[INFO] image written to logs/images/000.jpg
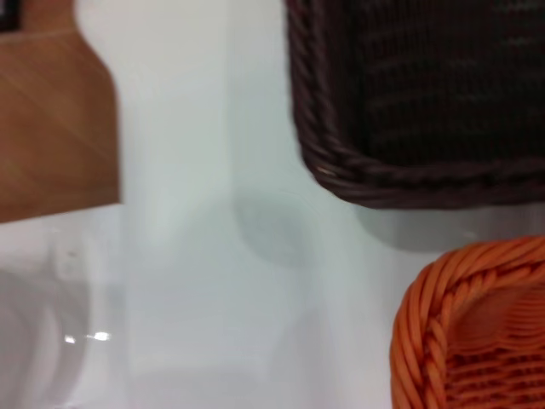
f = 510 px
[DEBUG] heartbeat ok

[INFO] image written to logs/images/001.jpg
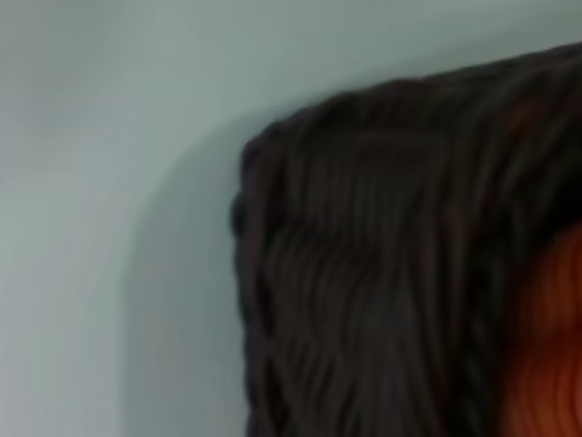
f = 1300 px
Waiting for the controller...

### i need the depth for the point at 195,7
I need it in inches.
Approximately 10.2 in.

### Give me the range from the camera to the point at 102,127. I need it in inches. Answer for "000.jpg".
It's about 43.8 in away.

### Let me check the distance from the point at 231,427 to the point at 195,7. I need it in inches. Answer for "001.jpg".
That's roughly 3.7 in.

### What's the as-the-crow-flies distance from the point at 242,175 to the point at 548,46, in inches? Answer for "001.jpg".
It's about 3.5 in.

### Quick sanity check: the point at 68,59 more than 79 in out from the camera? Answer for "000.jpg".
Nope.

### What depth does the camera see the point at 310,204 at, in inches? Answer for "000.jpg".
10.9 in, roughly.

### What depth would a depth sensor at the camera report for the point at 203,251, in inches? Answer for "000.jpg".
About 10.8 in.

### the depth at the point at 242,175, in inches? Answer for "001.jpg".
Maybe 10.5 in.

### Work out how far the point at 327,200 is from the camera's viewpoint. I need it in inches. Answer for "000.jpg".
The camera is 10.9 in from the point at 327,200.

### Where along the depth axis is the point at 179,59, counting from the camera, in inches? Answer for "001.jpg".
The point at 179,59 sits about 10.3 in away.

